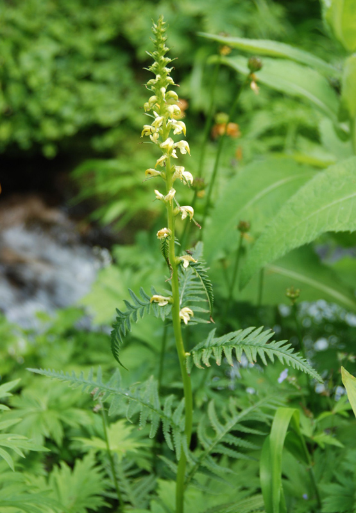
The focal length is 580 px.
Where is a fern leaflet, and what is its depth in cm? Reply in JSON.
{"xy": [133, 403], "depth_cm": 42.4}
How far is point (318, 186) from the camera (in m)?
0.52
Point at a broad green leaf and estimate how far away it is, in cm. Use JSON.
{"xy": [274, 51], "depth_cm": 59.6}
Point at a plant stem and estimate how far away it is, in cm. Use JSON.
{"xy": [203, 147], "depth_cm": 61.1}
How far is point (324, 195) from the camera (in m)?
0.51
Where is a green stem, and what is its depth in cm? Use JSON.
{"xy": [220, 149], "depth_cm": 58.0}
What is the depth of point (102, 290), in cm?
74.2
